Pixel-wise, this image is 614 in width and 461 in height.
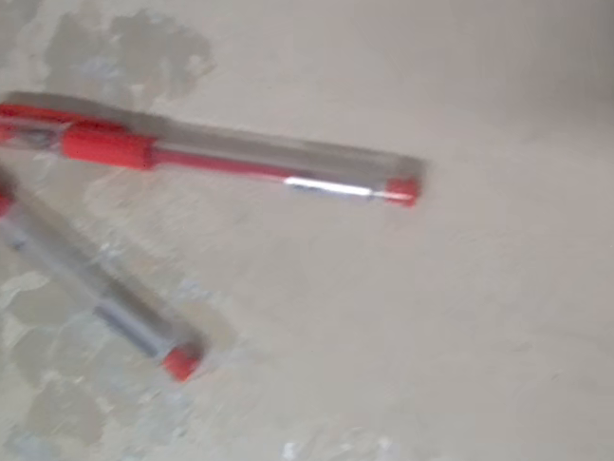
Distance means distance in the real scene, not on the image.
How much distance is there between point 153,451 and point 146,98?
10.6cm

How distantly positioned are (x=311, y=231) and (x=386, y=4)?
2.69 inches

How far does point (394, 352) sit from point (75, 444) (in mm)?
114

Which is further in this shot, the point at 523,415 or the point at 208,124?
the point at 208,124

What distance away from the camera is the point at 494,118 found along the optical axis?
0.584 feet

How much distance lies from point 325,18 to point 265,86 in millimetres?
27

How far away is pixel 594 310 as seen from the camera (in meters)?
0.170

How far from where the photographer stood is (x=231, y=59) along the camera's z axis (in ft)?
0.688

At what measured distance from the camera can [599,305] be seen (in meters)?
0.169

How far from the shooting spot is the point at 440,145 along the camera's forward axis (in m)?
0.185

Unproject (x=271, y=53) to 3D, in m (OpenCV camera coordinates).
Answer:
(-0.009, -0.052, 0.204)

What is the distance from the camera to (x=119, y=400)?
0.754ft

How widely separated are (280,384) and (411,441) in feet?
0.144

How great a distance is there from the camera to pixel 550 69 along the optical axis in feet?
0.562

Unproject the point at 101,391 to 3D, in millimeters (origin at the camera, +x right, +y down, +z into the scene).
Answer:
(-64, 48, 233)

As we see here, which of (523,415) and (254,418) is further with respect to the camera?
(254,418)

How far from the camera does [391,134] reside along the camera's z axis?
0.190 meters

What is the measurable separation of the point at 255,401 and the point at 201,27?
11.2cm

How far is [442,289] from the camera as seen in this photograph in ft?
0.611

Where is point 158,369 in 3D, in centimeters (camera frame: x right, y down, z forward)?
(-4.5, 4.1, 22.4)
